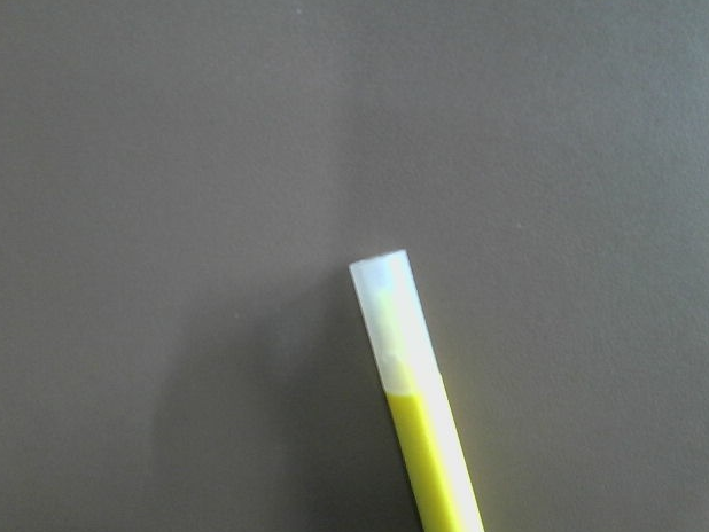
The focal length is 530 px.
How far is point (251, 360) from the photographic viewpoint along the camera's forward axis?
14.9cm

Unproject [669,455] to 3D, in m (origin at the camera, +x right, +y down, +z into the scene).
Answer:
(0.088, 0.053, 0.148)

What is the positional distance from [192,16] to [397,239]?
0.082 metres

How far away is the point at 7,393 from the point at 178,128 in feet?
0.291

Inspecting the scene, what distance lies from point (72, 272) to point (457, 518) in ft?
0.403

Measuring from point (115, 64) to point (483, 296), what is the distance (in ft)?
0.391

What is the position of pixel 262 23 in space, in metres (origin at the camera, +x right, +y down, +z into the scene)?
(-0.025, -0.066, 0.143)

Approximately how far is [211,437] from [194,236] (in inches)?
2.23

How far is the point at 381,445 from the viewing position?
149 mm

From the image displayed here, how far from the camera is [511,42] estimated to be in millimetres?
143

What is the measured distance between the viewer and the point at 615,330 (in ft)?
0.481

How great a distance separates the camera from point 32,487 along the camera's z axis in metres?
0.151

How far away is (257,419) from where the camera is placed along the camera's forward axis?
14.9 centimetres

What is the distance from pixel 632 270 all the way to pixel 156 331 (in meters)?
0.133

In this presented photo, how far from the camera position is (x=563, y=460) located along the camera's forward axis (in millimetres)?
149

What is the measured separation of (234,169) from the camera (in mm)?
145

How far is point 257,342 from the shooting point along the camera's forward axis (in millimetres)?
148

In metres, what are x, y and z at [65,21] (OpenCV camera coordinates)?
(-0.079, -0.067, 0.143)
